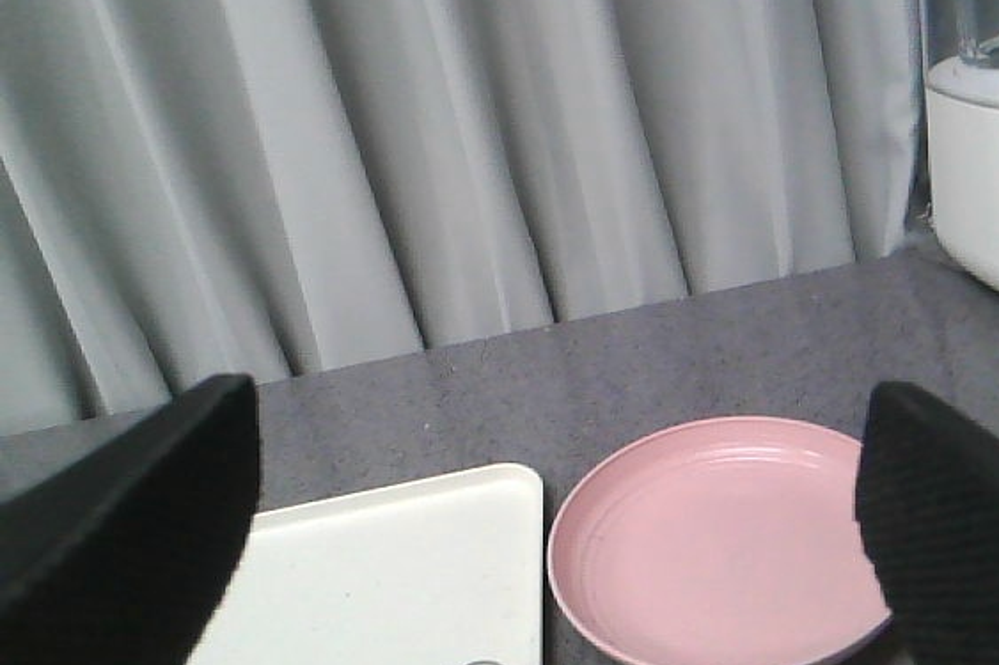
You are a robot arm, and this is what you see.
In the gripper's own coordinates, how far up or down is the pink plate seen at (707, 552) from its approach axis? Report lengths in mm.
279 mm down

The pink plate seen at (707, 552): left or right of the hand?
right

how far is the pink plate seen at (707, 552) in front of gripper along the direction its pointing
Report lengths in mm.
approximately 293 mm

